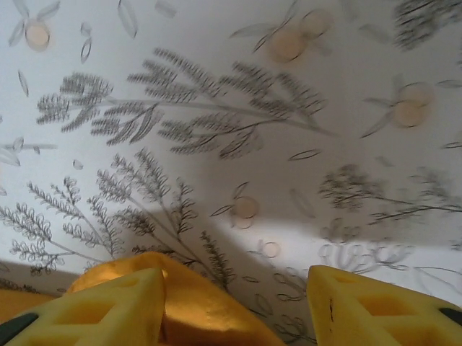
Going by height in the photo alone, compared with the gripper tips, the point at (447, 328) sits lower.
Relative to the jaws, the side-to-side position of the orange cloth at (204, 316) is 11 mm to the left.
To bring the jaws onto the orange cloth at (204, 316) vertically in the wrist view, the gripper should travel 17 mm down.
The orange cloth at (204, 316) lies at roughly 100 mm from the camera.
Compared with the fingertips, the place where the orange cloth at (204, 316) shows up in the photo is lower.
